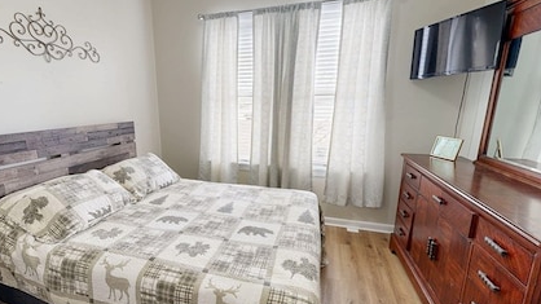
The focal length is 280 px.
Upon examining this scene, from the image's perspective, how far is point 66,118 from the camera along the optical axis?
2.05 meters

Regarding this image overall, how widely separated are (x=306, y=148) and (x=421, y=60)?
1227 millimetres

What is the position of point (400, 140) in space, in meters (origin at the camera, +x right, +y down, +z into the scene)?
(1.20, -0.10, 2.91)

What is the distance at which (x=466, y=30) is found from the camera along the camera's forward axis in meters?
2.23

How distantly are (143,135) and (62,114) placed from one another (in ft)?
3.44

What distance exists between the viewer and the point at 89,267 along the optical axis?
1264mm

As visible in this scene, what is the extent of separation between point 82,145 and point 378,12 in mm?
2819

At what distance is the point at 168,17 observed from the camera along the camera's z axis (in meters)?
3.07

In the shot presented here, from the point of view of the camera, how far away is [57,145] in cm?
190

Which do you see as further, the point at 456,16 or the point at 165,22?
the point at 165,22

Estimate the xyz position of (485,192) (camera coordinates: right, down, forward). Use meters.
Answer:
(1.07, 0.21, 1.61)

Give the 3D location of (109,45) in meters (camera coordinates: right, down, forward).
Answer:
(-1.55, -1.00, 2.48)

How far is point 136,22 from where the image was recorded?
284cm

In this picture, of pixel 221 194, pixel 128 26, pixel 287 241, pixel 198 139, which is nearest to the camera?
pixel 287 241

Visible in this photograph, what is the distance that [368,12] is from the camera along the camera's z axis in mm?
2696

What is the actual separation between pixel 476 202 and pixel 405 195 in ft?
3.45

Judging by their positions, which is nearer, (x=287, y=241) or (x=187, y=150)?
(x=287, y=241)

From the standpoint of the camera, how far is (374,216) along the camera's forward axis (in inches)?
122

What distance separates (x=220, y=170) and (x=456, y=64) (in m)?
2.30

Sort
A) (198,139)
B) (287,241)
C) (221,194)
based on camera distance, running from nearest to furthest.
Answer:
(287,241) → (221,194) → (198,139)

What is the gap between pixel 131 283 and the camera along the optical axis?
3.98ft

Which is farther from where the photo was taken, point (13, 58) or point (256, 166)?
point (256, 166)

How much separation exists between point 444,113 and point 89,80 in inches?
126
